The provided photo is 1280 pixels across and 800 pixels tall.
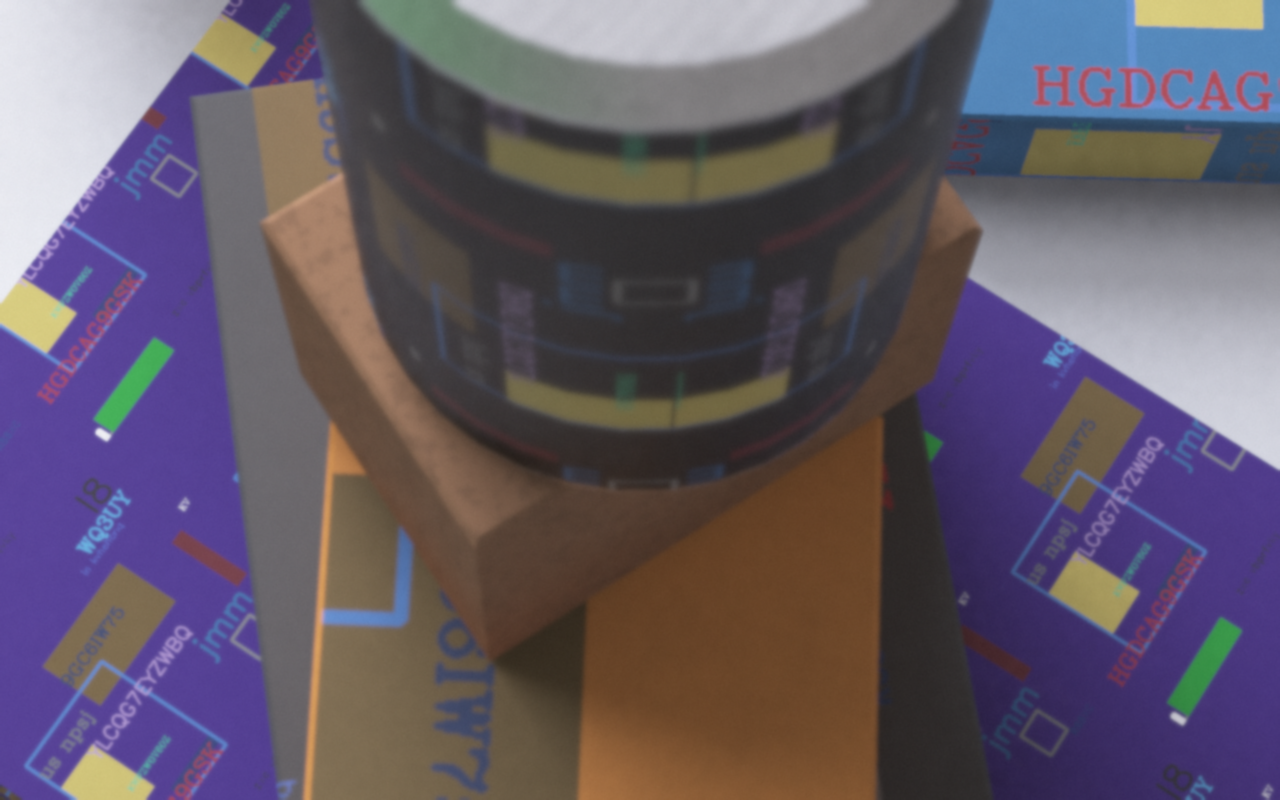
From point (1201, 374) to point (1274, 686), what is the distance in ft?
0.233

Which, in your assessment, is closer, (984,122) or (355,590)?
(355,590)

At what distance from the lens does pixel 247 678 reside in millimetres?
574

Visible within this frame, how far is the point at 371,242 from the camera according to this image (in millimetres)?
357

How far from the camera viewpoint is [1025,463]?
587 millimetres

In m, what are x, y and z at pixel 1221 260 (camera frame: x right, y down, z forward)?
(0.108, -0.026, 0.629)

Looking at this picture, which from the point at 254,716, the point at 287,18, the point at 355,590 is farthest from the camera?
the point at 287,18

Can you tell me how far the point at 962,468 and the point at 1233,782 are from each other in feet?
0.232

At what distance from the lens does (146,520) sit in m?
0.582

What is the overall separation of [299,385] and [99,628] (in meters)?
0.100

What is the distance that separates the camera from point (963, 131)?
24.07 inches

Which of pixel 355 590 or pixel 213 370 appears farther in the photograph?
pixel 213 370

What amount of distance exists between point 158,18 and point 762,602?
0.237 m

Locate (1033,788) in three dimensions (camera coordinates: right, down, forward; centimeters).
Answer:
(6.7, 6.6, 57.1)

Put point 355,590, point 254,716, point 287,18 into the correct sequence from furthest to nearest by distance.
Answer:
point 287,18, point 254,716, point 355,590

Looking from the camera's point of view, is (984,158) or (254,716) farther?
(984,158)

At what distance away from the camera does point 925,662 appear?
48.5 centimetres

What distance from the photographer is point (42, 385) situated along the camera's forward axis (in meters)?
0.589

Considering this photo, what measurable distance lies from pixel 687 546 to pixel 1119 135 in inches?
7.39

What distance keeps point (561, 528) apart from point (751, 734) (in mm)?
55

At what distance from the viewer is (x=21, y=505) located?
58.3cm

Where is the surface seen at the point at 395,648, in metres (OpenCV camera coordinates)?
(-0.033, 0.033, 0.451)

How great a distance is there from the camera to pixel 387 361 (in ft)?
1.304
